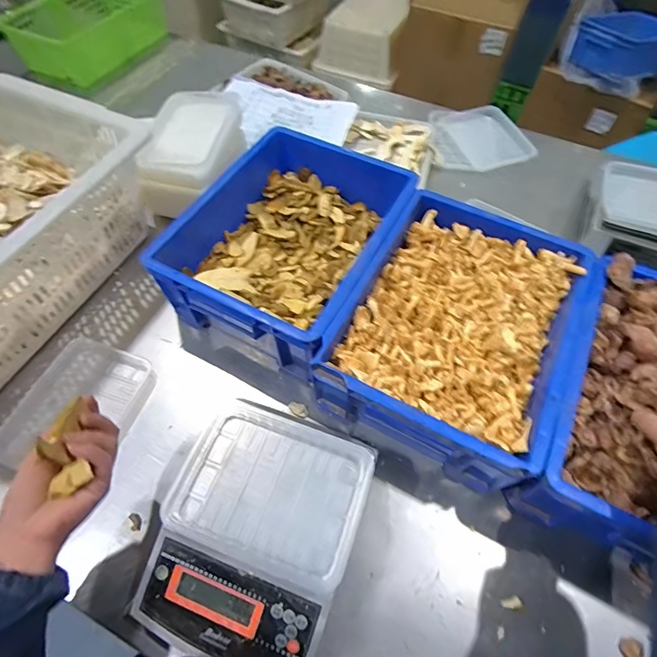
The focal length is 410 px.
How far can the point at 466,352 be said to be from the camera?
0.509 m

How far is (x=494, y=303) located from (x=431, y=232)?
0.475ft

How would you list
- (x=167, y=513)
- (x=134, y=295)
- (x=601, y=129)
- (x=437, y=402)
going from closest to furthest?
(x=167, y=513), (x=437, y=402), (x=134, y=295), (x=601, y=129)

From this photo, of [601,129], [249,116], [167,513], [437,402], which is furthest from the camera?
[601,129]

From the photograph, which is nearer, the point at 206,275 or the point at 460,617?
the point at 460,617

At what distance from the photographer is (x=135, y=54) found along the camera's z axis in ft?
3.283

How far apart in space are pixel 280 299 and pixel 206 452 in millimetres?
242

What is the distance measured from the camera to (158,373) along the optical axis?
598 mm

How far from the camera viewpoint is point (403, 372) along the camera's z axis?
0.495 meters

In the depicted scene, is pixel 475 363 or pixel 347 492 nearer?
pixel 347 492

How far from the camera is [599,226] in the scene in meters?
0.655

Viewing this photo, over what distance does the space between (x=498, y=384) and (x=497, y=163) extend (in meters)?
0.507

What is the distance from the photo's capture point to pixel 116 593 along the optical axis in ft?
1.501

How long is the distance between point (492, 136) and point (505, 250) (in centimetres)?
37.4

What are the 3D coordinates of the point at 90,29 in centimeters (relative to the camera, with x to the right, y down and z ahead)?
(-52.6, -65.9, 90.4)

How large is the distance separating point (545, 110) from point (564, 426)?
1.625 metres

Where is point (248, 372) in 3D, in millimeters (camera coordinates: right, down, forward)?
(-118, 65, 606)

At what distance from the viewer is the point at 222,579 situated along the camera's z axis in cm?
41.3

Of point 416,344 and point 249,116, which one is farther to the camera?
point 249,116

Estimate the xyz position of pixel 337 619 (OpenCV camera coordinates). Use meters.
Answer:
(0.010, 0.318, 0.448)

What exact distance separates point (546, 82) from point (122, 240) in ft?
5.459

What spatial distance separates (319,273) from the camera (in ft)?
2.097

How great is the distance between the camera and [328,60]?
1781mm
